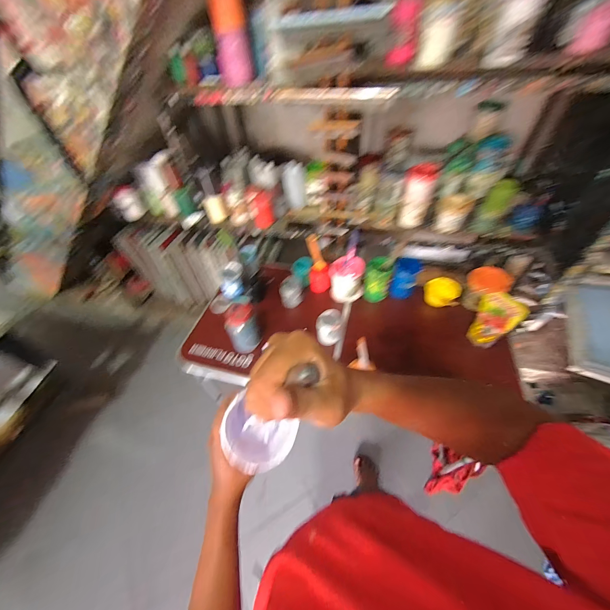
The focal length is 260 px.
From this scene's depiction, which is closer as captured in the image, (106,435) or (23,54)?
(23,54)

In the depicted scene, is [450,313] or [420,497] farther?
[420,497]

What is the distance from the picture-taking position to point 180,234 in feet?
4.957

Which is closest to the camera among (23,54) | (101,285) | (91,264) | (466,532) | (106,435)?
(23,54)

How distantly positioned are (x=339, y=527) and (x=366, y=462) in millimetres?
1091

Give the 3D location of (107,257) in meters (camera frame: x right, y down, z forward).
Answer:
(-1.383, -0.330, 1.837)

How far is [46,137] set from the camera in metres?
1.090

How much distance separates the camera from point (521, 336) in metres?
1.586

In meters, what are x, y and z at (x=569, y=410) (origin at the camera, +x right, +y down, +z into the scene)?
(1.428, 0.571, 1.411)

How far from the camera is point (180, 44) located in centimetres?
89.7

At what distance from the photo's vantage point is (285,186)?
135.7 centimetres

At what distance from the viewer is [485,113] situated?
118.0 cm

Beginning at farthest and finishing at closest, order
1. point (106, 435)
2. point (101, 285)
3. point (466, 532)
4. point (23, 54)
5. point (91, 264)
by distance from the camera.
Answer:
point (101, 285) > point (91, 264) > point (106, 435) > point (466, 532) > point (23, 54)

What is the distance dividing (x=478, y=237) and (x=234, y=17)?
121.1cm

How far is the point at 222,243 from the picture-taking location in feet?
4.701

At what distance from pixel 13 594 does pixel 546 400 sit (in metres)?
2.576

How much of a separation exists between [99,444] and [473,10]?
2534 millimetres

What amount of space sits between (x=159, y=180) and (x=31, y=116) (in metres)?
0.466

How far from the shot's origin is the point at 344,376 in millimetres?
198

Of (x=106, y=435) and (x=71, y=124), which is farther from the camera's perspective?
(x=106, y=435)

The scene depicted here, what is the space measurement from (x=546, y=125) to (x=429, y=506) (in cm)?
183.9

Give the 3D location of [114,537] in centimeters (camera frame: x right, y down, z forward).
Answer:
(-91.2, 111.6, 125.6)

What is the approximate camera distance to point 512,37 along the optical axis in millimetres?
756
